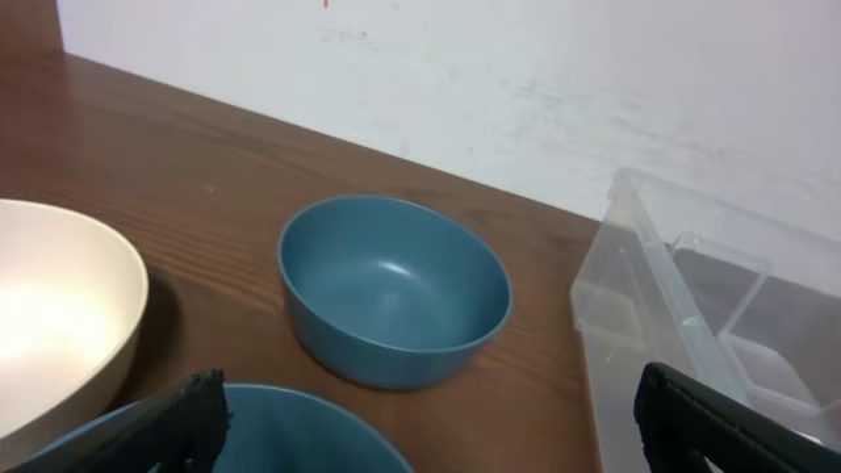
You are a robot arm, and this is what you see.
the white bowl at (74,283) forward distance from tips along the approach axis	14.8 cm.
the blue bowl at (401,300) forward distance from tips along the approach axis	23.3 cm.
the blue bowl at (401,300) lateral side vs the fingertips	Left.
the white bowl at (74,283) horizontal side vs hand	Left.
